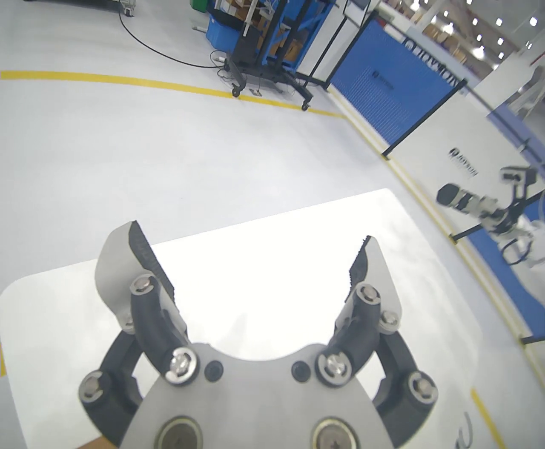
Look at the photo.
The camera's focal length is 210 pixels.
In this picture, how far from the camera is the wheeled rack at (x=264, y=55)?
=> 203 cm from the camera.
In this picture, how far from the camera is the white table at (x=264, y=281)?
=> 33 cm from the camera.
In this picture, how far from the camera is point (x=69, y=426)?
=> 16 cm from the camera.
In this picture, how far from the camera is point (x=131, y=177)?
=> 100 cm from the camera.
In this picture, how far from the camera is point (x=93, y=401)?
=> 6 cm from the camera.
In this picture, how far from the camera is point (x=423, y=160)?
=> 253 cm from the camera.
